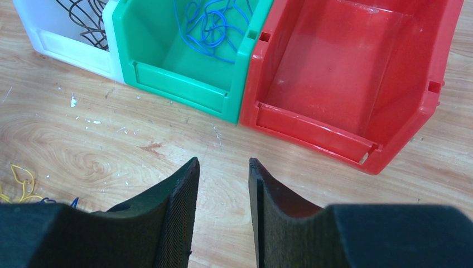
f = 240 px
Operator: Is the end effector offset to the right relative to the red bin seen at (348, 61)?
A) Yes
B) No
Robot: B) No
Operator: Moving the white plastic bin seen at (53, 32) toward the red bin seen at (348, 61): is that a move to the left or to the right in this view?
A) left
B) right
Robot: B) right
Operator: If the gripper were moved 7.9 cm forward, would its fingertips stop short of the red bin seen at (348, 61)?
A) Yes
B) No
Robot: A) Yes
